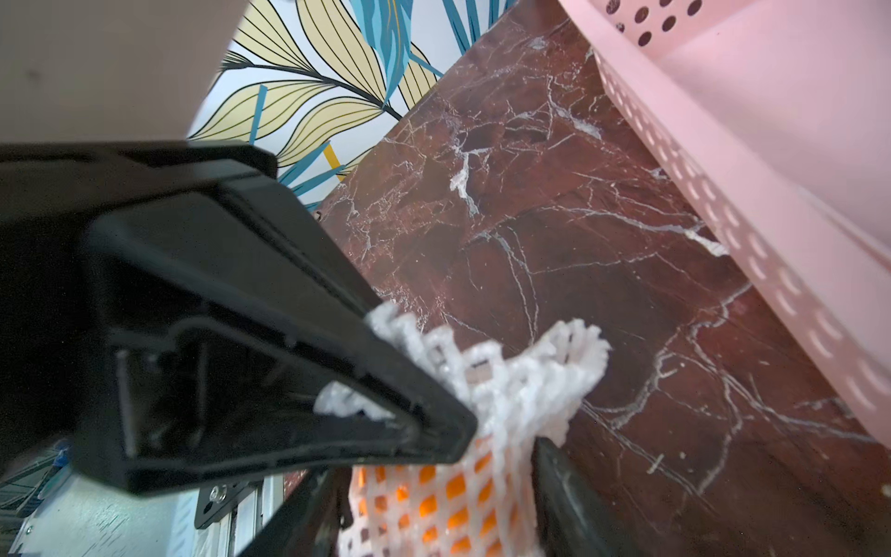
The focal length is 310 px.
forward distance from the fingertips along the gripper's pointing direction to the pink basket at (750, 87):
14.2 cm
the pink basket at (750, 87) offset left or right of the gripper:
right by 17.7 cm
